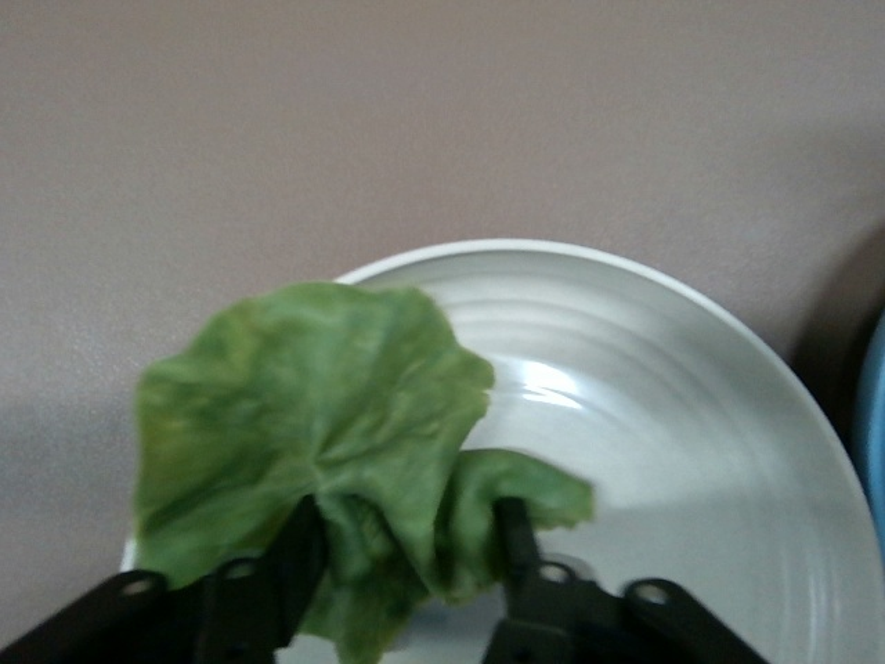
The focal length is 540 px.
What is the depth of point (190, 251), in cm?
16.3
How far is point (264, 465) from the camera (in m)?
0.14
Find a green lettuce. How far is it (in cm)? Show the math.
Position in the image: (339, 393)
Endpoints: (207, 325), (421, 602)
Apparent span = √((421 - 207)² + (602 - 325)²) = 350 px
Real span ≈ 9.2 cm
Distance = focal length × real span / apparent span = 540 × 9.2 / 350 = 14.2 cm
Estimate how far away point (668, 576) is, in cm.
15.3
